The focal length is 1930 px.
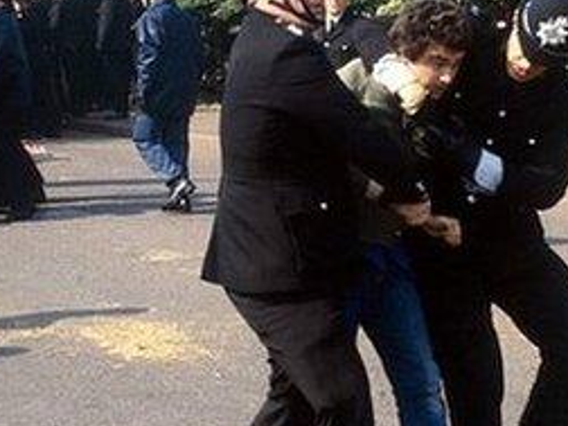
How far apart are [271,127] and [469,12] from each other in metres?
0.90

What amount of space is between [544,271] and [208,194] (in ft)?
33.1

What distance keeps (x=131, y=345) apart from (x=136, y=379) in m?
0.77

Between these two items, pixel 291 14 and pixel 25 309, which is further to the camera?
pixel 25 309

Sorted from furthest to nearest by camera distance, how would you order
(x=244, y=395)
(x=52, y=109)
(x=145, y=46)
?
(x=52, y=109) → (x=145, y=46) → (x=244, y=395)

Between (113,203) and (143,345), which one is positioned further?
(113,203)

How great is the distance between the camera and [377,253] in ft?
18.5

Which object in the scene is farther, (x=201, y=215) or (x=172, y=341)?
(x=201, y=215)

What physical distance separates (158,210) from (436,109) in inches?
365

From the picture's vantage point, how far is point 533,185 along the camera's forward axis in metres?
5.73

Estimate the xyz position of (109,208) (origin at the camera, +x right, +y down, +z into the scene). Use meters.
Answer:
(-1.36, -0.03, 15.22)

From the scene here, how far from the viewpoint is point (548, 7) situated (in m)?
5.67

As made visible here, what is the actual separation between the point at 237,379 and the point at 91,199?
7.47 metres

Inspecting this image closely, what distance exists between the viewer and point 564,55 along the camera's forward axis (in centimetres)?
570

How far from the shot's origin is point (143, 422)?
7871 mm

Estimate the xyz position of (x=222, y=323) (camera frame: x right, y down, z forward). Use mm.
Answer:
(-318, 569, 9966)

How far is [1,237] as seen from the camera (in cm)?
1371

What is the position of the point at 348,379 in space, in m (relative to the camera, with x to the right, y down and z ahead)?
(0.17, 0.45, 5.23)

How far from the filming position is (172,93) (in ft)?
47.4

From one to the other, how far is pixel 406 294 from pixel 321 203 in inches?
23.1

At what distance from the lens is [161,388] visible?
8.50 metres

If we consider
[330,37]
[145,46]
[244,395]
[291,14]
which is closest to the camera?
[291,14]

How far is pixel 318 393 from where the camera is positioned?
5215 mm
